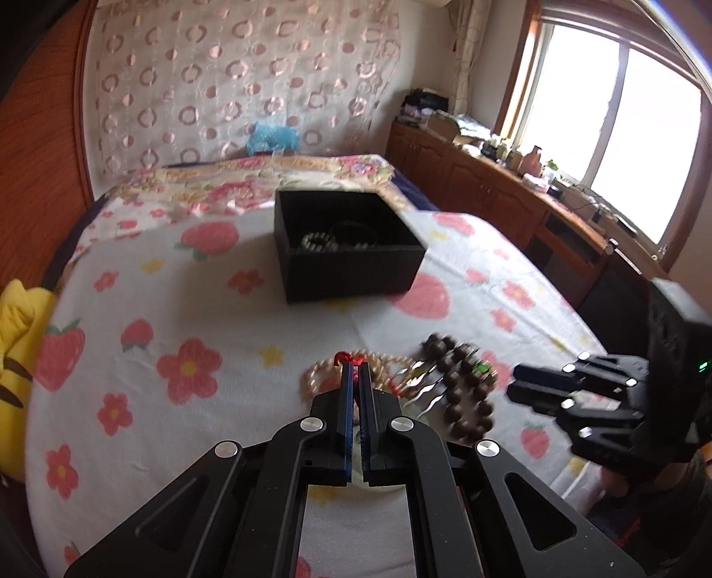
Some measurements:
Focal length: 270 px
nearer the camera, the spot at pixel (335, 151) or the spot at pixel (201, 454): The spot at pixel (201, 454).
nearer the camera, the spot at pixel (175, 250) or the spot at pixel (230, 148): The spot at pixel (175, 250).
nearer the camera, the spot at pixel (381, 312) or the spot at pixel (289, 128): The spot at pixel (381, 312).
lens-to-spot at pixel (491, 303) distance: 294 millimetres.
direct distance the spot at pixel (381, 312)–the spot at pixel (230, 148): 1980 millimetres.
